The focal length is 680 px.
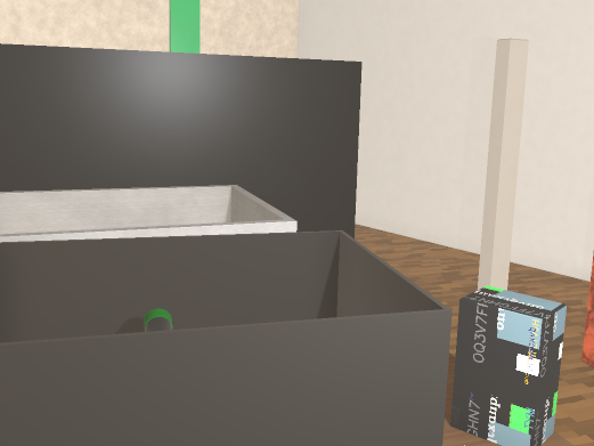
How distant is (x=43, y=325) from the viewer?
0.778 metres

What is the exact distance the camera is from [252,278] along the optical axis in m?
0.826

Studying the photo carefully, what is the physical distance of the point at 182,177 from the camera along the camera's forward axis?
1.262 meters

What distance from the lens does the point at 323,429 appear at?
55.6 centimetres

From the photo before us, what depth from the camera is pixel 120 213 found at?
1103mm

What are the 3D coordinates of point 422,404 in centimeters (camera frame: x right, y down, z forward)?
(10.7, 15.4, 57.4)

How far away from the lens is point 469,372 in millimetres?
786

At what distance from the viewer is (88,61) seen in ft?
3.838

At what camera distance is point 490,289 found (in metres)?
0.816

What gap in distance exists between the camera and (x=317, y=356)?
540mm
